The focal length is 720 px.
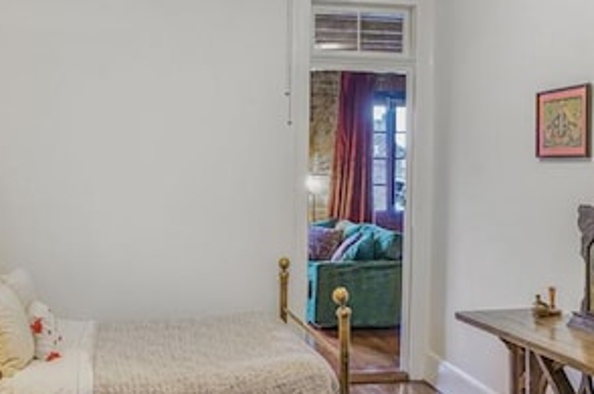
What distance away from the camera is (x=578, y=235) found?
3.26m

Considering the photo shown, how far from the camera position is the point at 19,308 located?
3474 millimetres

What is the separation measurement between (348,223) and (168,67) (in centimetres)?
328

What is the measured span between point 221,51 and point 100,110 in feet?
2.86

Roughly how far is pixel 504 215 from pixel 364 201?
391 centimetres

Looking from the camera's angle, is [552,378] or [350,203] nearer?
[552,378]

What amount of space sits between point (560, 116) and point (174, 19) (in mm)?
2533

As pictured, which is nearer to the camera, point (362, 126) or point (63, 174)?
point (63, 174)

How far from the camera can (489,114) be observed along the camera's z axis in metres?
4.13

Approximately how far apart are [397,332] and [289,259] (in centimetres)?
198

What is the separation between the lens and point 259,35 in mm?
4791

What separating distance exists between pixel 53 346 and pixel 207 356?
0.76 meters

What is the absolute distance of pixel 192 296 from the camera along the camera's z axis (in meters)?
4.73

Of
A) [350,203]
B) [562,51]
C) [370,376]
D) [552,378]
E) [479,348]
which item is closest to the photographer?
[552,378]

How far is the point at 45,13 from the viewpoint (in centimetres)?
449

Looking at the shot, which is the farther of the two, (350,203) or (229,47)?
(350,203)

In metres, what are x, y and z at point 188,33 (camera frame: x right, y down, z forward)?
(-0.71, -1.07, 4.70)

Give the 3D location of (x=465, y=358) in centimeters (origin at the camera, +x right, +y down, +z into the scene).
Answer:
(101, 96, 436)

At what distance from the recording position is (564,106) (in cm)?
334

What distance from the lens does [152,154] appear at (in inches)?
184

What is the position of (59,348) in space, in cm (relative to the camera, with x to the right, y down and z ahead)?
(-119, 76, 364)

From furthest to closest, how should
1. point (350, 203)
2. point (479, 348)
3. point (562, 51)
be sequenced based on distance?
point (350, 203) → point (479, 348) → point (562, 51)

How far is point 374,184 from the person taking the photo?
7868 mm
